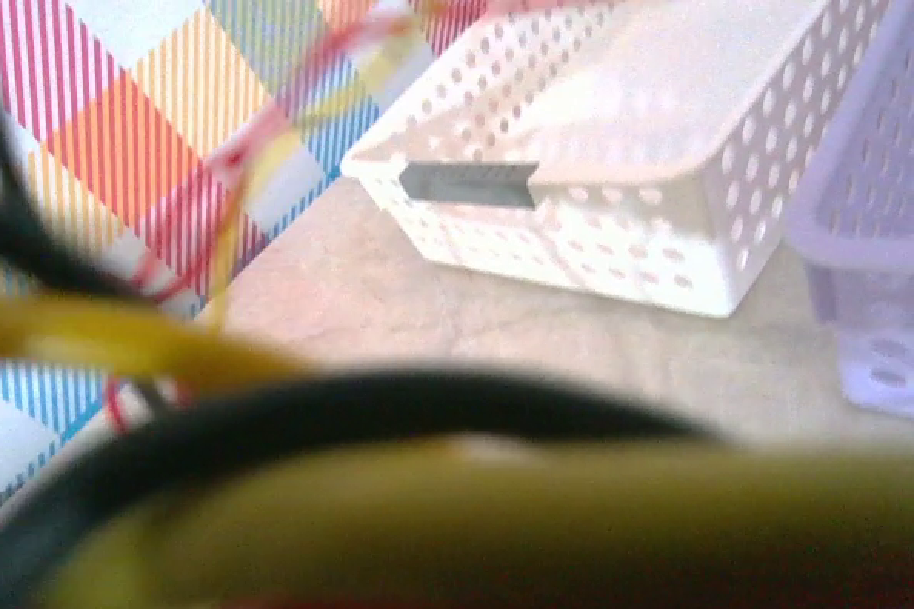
- To end up at the lavender basket seen at (850, 214), should the grey label be nudged left or right?
- Right
- Retreating from the grey label: gripper down or up in the image?
- Down
- Would getting the white basket seen at (662, 122) to the lavender basket seen at (850, 214) involve moving it closer to the camera or farther from the camera?
- Closer
- Is your hand currently to the right of the white basket seen at (662, 122)?
- No
- Within the camera frame, is the white basket seen at (662, 122) situated up or down from the lavender basket seen at (850, 214)?
- Up
- Would the fingertips move past the grey label with the gripper advancing 10 centimetres?
- No
